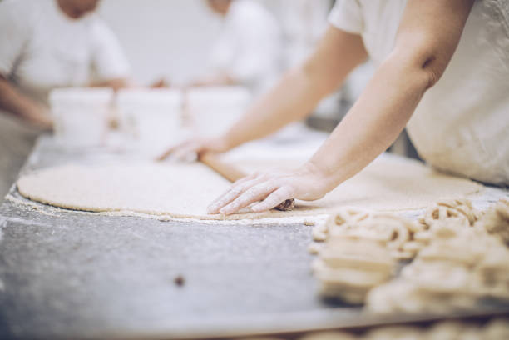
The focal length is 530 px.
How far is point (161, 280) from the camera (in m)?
0.704
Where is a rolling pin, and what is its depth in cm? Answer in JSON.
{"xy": [235, 175], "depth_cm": 104.2}
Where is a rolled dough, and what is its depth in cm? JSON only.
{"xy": [207, 187], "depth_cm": 104.1}
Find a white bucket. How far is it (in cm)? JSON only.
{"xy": [150, 117], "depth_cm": 154.6}
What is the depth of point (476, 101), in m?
0.955
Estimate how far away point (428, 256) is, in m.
0.697
